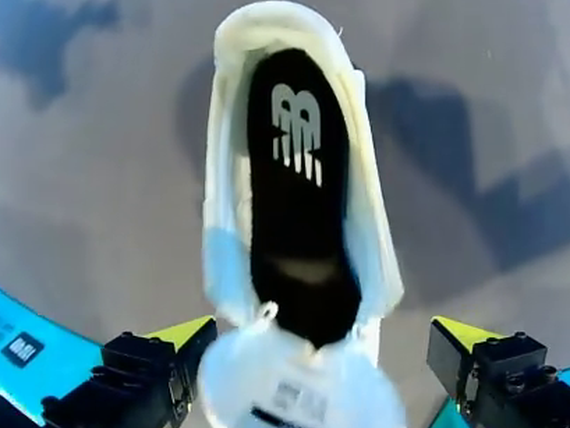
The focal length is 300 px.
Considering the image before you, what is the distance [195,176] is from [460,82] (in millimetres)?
218

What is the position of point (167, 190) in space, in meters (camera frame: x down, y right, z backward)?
(-0.019, -0.096, -0.226)

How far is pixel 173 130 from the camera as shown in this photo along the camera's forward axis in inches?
8.43

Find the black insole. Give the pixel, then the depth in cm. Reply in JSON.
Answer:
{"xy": [298, 198], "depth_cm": 16.9}

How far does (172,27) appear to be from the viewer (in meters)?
0.194

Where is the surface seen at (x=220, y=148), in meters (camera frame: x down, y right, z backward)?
(-0.030, -0.030, -0.134)

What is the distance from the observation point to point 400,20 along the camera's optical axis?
0.175 metres

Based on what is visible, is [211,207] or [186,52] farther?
[186,52]

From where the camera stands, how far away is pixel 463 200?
0.665 feet

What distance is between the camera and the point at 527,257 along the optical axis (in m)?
0.206

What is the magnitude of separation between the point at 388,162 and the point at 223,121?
12.7cm

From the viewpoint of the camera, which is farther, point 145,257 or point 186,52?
point 145,257

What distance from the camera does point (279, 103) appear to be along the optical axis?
0.525ft

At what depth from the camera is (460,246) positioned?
0.694ft

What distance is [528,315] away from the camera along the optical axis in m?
0.220

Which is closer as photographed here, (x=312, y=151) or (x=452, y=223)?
(x=312, y=151)

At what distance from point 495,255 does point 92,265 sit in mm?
388

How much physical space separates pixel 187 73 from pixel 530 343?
256 mm
